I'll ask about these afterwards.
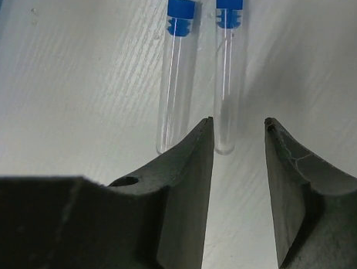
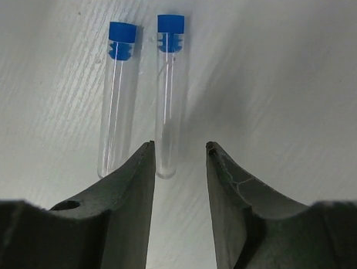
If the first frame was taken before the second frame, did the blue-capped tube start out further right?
yes
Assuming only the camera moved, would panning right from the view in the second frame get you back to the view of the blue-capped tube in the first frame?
no
